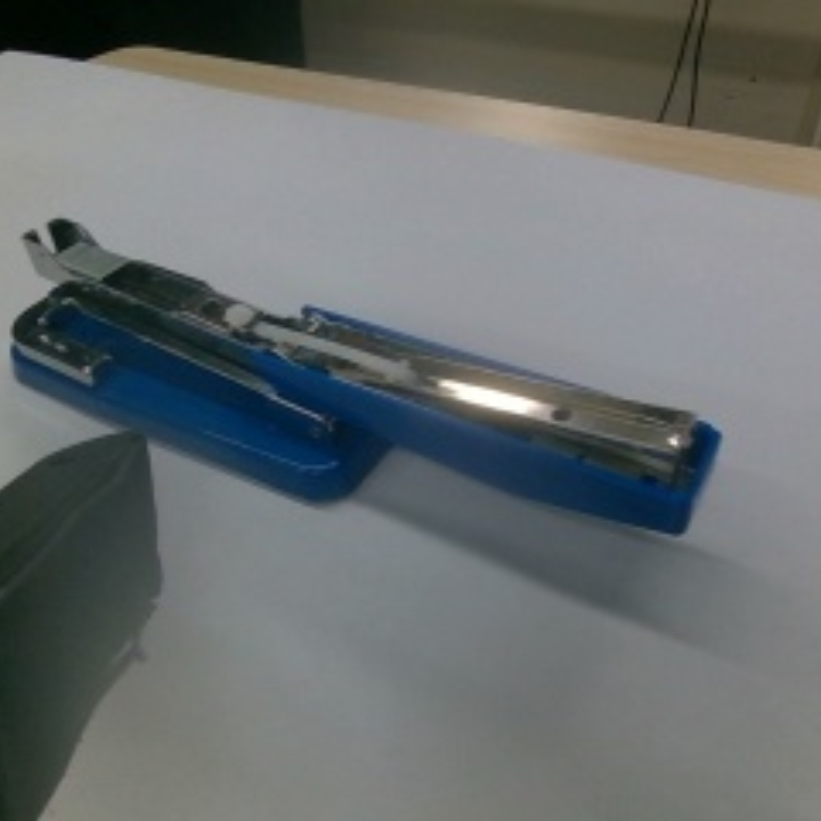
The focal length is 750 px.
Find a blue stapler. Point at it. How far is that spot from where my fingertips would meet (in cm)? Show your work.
Where the fingertips would meet: pixel (488, 452), depth ≈ 11.2 cm
Blue stapler: pixel (282, 395), depth ≈ 19.5 cm
Ahead = object depth - fingertip depth = 19.5 - 11.2 = 8.3 cm
Right of the fingertips ≈ -4.7 cm
Down from the fingertips ≈ -1.0 cm
Distance = √(ahead² + right² + down²) = √(8.3² + (-4.7)² + (-1.0)²) = 9.6 cm
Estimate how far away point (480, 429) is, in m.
0.16
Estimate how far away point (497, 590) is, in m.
0.17
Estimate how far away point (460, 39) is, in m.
1.44
